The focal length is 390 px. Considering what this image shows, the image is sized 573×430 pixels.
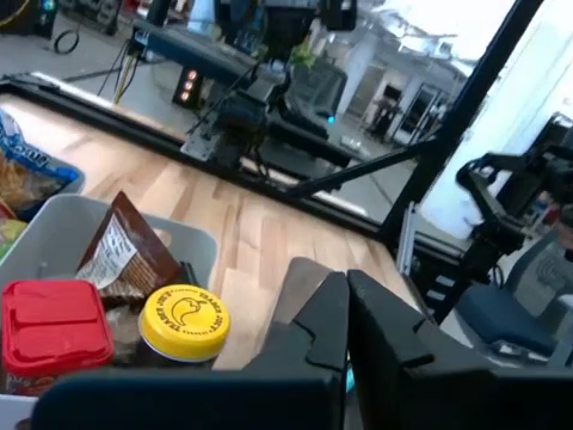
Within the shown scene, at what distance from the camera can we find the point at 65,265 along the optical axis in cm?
31.3

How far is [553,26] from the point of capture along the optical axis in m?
3.750

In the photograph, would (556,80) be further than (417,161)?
Yes

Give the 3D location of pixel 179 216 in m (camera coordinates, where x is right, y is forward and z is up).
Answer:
(-0.143, 0.531, -0.002)

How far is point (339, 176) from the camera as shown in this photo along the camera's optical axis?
0.737 m

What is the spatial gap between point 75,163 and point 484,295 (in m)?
1.745

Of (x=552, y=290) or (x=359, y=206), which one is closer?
(x=359, y=206)

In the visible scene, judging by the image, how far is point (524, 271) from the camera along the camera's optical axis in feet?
6.207

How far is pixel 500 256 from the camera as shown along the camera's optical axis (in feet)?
2.680

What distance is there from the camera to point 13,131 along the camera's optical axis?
0.312 metres

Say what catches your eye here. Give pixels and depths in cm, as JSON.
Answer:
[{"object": "yellow-lidded jar", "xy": [184, 321], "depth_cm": 20.6}, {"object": "brown packet", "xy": [121, 258], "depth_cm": 26.3}, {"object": "red box", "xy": [50, 329], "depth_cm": 19.6}]

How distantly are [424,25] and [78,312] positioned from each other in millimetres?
4403

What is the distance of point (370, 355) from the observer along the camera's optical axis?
0.076m

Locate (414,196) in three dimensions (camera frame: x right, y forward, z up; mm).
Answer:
(256, 756, 37)

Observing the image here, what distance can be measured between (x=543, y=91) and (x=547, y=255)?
307.4cm

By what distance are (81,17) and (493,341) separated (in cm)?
592.0

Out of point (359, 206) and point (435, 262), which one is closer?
point (435, 262)

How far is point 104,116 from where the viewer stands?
70.1 centimetres
